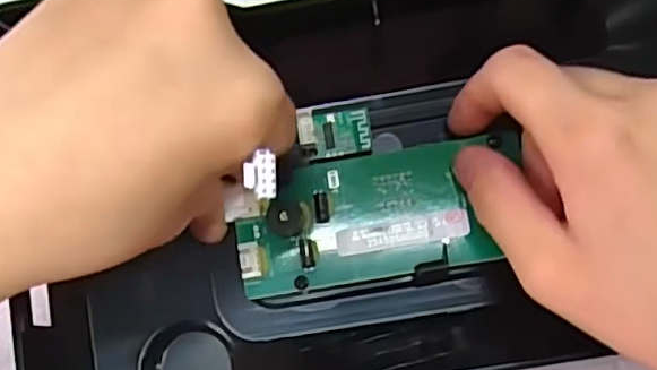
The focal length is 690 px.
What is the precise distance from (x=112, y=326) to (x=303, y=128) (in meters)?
0.101

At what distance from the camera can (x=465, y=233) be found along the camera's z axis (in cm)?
25.6

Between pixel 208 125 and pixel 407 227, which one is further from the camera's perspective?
pixel 407 227

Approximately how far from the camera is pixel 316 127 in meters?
0.266

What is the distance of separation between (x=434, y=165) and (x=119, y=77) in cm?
13.1

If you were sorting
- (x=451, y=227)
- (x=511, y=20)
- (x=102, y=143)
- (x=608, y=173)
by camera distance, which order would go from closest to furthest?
(x=102, y=143) < (x=608, y=173) < (x=451, y=227) < (x=511, y=20)

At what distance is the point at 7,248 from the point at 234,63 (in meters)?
0.071

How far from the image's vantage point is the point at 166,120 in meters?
0.169

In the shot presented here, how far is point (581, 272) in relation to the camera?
20.7 centimetres

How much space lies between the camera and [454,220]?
0.257 m

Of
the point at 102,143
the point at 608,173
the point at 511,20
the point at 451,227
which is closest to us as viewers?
the point at 102,143

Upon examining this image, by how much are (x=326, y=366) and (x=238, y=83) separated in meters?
0.143

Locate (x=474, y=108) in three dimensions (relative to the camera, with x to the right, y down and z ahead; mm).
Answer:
(51, -26, 249)

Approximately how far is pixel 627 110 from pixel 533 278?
2.24 inches

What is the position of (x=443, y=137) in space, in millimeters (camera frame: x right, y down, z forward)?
(44, -17, 269)

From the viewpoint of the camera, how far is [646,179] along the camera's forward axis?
195mm

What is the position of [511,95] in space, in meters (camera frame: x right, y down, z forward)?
(0.058, -0.027, 0.225)

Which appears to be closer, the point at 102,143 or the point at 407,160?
the point at 102,143

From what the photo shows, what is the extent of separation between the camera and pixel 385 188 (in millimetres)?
261

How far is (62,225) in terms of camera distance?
0.165m

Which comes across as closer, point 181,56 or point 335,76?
point 181,56

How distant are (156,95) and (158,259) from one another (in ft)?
0.333

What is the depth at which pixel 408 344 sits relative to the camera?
0.277 m
